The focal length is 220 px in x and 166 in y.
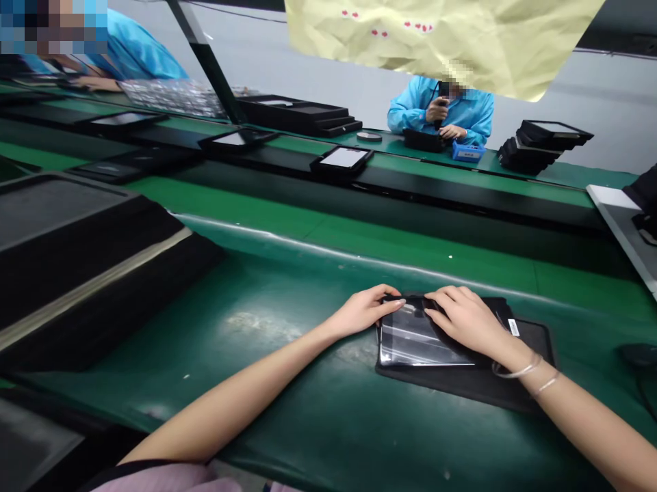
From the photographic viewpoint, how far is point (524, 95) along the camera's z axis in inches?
4.50

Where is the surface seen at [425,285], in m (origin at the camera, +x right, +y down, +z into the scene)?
(0.166, 0.094, 0.352)

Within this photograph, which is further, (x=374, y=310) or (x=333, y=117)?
(x=333, y=117)

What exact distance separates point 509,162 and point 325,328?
3.142 ft

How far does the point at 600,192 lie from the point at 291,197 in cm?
101.4

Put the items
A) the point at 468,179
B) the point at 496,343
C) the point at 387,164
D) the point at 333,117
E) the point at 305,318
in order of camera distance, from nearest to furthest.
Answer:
the point at 496,343, the point at 305,318, the point at 468,179, the point at 387,164, the point at 333,117

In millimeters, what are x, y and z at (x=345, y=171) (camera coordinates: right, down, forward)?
(57, -319, 727)

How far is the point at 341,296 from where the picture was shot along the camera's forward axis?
392 millimetres

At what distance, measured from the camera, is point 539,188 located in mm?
580

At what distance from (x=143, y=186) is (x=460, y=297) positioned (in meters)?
0.824

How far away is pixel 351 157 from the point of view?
0.784 m

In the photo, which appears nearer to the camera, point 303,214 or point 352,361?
point 352,361

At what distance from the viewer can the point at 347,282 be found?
0.406 metres

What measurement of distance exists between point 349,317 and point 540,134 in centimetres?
94.4

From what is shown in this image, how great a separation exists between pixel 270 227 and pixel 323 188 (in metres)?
0.219

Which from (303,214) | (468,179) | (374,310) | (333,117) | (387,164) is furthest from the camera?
(333,117)

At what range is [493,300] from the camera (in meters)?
0.292

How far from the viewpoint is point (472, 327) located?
226 mm

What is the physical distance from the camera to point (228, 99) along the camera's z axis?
1012 mm

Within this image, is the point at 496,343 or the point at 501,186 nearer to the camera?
the point at 496,343

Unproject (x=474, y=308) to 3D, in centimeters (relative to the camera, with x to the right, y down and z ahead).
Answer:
(18.2, 10.9, 23.7)

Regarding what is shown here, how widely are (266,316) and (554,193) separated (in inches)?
37.71

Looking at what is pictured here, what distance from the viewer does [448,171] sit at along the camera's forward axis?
2.320ft
